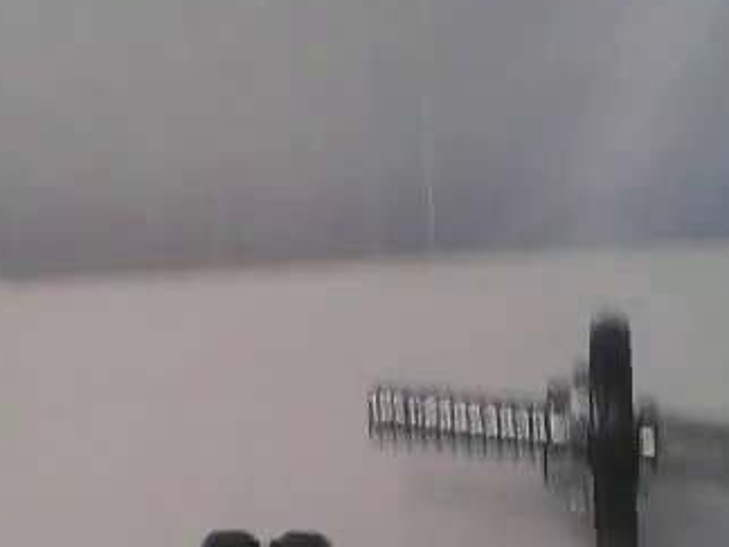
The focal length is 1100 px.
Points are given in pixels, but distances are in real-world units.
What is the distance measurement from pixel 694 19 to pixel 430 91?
0.412 feet

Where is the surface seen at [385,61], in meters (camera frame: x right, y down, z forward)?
(0.010, -0.104, 0.552)

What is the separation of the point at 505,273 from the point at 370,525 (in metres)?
0.210

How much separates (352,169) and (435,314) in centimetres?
10.8

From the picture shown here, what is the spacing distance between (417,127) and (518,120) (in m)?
0.050

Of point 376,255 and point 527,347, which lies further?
point 376,255

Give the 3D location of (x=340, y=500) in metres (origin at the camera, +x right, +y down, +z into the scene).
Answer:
(-0.008, 0.077, 0.372)

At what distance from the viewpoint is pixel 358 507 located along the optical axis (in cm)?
36.9

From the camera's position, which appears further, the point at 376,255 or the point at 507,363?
the point at 376,255

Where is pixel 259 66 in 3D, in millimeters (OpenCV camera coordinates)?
(-52, -102, 549)

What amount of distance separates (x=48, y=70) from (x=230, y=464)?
0.253 m

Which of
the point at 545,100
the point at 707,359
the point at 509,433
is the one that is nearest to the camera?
the point at 509,433

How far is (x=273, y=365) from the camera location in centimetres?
46.0

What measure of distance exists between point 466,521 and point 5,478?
164mm

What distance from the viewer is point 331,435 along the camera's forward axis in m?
0.411

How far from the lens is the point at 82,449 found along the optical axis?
405mm

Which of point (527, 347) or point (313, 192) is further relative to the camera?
point (313, 192)

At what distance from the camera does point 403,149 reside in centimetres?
57.1

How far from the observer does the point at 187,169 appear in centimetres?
57.0

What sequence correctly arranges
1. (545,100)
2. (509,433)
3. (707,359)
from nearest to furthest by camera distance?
(509,433) < (707,359) < (545,100)

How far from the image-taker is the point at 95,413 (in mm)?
429

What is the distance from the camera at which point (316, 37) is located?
545mm

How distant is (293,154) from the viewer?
569mm
